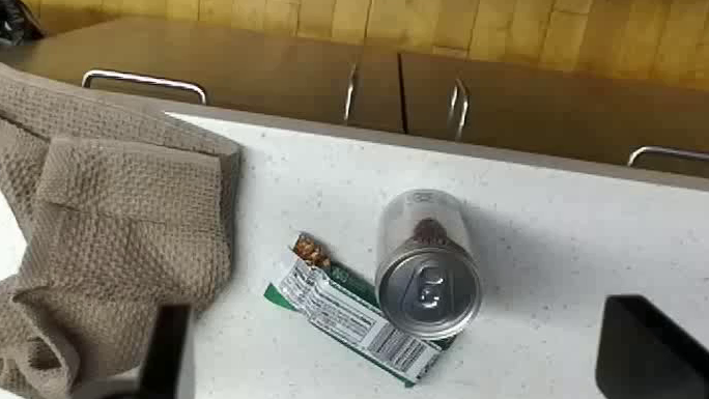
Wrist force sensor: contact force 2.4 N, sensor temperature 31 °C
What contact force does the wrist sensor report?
2.4 N
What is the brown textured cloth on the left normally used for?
Drying or wiping things
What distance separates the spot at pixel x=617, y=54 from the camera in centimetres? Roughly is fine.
133
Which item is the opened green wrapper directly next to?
The metal beverage can
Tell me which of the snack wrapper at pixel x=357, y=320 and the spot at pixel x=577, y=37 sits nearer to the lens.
snack wrapper at pixel x=357, y=320
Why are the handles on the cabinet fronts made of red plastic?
The handles are not red plastic; they are silver-coloured and appear metallic.
